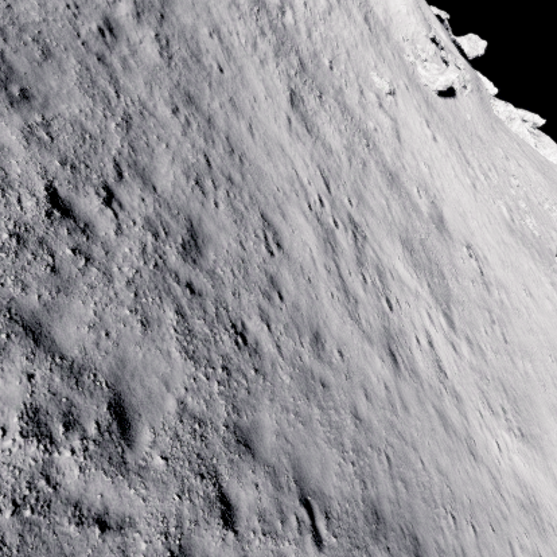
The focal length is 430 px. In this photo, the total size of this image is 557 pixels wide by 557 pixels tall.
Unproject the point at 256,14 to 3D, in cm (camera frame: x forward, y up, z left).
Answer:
(1835, 1174, 94)

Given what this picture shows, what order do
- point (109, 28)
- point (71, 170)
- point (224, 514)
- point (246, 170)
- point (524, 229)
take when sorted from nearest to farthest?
point (224, 514), point (71, 170), point (109, 28), point (246, 170), point (524, 229)

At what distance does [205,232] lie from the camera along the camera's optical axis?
10043 millimetres

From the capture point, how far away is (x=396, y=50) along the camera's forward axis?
1264 inches

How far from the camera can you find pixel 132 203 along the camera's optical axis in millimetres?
8769

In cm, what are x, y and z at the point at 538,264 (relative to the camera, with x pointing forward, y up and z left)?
(3001, 108, -1942)

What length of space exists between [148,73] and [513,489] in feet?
61.0

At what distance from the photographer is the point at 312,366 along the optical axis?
10.8 m

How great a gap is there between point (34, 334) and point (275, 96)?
13434mm

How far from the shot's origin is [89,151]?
855 cm

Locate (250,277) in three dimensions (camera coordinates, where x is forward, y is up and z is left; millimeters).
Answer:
(10550, 63, 608)

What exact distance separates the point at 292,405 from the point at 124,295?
4264 mm

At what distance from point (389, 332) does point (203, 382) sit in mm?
8494

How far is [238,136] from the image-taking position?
13303mm

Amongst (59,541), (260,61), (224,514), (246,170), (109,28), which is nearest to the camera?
(59,541)

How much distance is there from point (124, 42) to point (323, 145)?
30.3 feet

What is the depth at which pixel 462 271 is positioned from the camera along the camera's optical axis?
22013 millimetres

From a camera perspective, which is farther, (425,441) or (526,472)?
(526,472)

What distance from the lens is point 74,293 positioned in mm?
7054

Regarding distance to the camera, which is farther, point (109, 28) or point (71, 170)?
point (109, 28)

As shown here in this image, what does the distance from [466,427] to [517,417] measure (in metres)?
4.98

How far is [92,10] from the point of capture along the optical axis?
1054 cm
